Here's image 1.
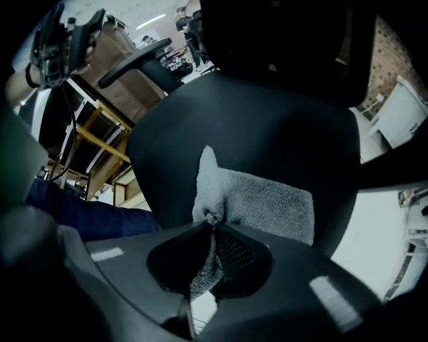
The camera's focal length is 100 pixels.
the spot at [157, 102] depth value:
51.7 centimetres
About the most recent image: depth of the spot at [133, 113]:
48.1 centimetres
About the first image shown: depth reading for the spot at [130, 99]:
42.8 centimetres
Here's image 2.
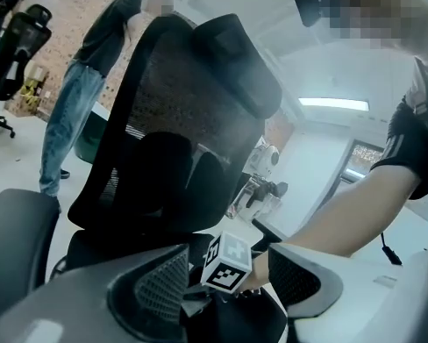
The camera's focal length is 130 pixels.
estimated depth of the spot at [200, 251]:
41.6 centimetres
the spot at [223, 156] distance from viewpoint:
44.5 centimetres
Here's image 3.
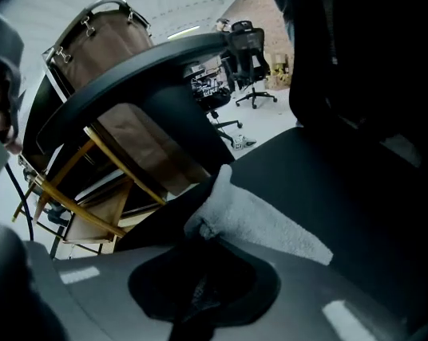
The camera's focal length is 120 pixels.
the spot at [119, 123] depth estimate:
37.3 centimetres
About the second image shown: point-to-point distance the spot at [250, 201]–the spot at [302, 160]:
144.2 centimetres
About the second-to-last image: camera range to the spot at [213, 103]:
36.6 centimetres
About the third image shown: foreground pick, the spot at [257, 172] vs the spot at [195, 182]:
the spot at [257, 172]
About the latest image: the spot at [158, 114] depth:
13.5 centimetres
